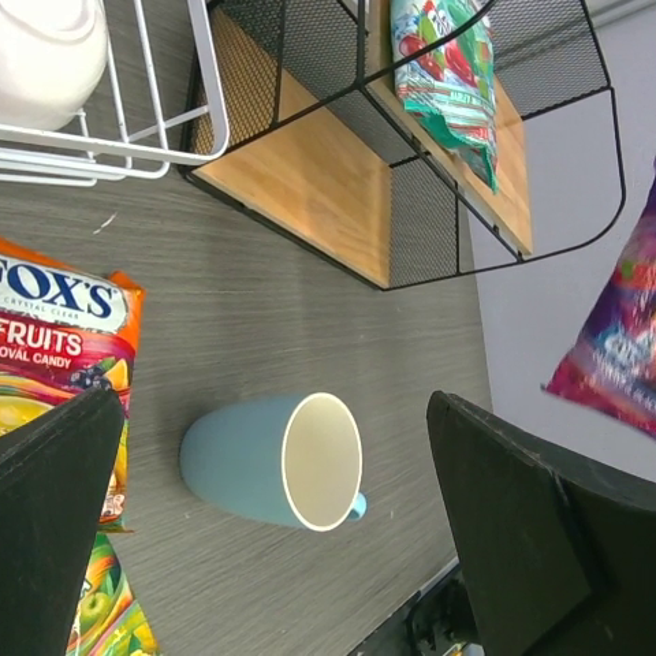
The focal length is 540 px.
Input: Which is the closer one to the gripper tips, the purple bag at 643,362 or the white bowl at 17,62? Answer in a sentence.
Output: My pick is the white bowl.
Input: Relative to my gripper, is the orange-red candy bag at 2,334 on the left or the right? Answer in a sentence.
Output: I'm going with left.
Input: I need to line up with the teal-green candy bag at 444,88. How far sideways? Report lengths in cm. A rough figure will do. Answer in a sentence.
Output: I'd say 10cm right.
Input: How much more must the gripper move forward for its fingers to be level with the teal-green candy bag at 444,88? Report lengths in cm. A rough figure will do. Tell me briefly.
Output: Roughly 22cm ahead of the tips.
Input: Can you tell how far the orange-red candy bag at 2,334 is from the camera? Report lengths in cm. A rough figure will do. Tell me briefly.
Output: Approximately 25cm.
